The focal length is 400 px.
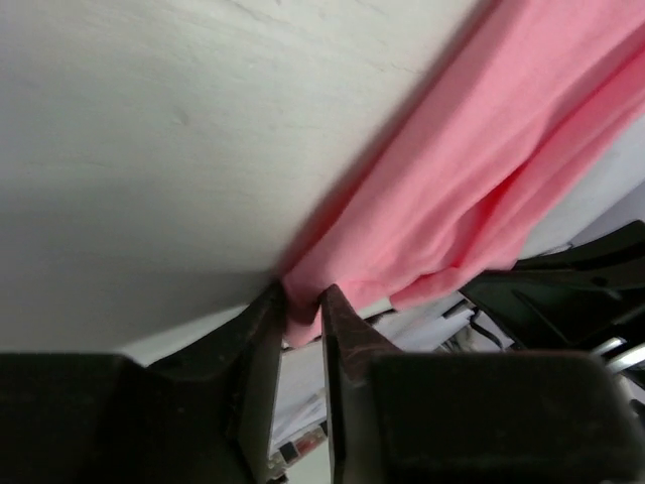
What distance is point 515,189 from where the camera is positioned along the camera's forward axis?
0.167 metres

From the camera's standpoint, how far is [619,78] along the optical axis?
5.73 inches

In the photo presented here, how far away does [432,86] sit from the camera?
101 millimetres

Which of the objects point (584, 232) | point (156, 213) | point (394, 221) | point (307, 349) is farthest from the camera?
point (584, 232)

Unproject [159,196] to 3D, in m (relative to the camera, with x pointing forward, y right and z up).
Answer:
(0.081, -0.032, 0.010)

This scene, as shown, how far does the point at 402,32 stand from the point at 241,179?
47 mm

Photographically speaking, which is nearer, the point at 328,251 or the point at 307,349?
the point at 328,251

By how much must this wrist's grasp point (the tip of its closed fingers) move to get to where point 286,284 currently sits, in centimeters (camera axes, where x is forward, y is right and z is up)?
(-0.9, -0.5, 0.3)

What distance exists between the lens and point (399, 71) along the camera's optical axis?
90 mm

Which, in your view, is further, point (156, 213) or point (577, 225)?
point (577, 225)

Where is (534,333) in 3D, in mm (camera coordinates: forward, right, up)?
(266, 149, -59)

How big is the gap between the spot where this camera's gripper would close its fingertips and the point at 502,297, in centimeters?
16.8

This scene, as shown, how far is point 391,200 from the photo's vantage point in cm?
12.1

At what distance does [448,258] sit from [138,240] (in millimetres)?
138

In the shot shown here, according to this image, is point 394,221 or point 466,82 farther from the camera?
point 394,221

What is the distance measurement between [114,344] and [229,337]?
4.3 cm

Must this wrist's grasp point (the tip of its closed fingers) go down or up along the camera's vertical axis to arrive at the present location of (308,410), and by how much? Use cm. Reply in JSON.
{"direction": "down", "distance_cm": 22.3}

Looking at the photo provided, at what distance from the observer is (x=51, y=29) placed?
0.162 ft

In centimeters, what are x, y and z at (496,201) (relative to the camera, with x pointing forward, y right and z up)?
(17.1, 7.9, 1.9)

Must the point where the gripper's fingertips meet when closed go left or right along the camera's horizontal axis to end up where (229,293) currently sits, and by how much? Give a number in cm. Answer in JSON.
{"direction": "left", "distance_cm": 2.3}

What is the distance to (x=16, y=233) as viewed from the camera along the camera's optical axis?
6.9 centimetres

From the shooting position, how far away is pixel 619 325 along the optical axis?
0.784ft

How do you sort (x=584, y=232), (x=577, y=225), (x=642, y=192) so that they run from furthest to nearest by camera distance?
(x=584, y=232) → (x=642, y=192) → (x=577, y=225)

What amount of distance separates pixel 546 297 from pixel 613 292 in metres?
0.035

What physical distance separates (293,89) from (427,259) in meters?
0.110

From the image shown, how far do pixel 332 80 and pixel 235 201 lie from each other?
0.036m

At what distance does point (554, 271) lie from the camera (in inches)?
9.88
